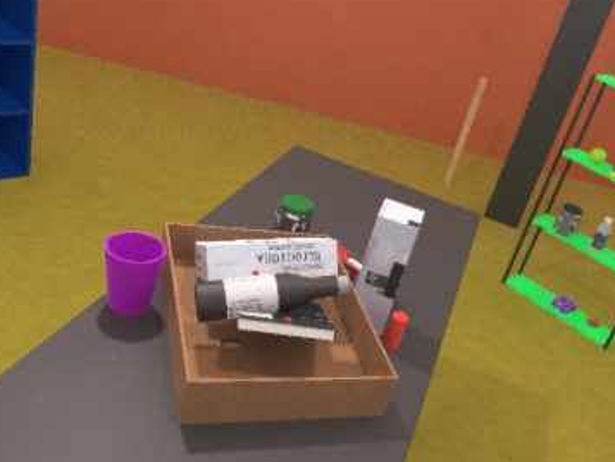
Question: What's the straight distance from the bottle at [262, 293] over to the cup at [131, 276], in cm?
Answer: 19.6

Question: Say how far the point at [359, 399] is from the book at [291, 323]. [cm]
Answer: 14.8

Question: Distance of the book at [291, 323] from the lens, in cm?
Answer: 100.7

Question: I need the actual distance from the point at [274, 343] to the box at [386, 259], not the on-screen one. [cm]
Answer: 22.9

Question: how far apart the point at [374, 297] and the point at [166, 311]
[cm]
Answer: 34.1

